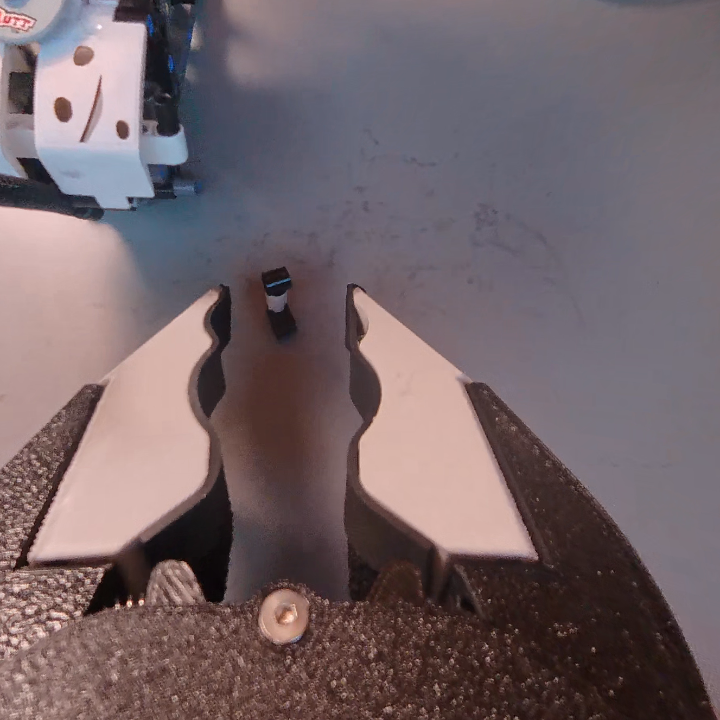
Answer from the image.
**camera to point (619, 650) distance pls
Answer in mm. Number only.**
60

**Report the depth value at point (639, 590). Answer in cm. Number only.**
6.7

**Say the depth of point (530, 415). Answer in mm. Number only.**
173

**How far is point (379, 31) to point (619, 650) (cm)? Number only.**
23.9

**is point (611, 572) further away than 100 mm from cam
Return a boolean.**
false

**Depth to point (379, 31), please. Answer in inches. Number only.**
8.0

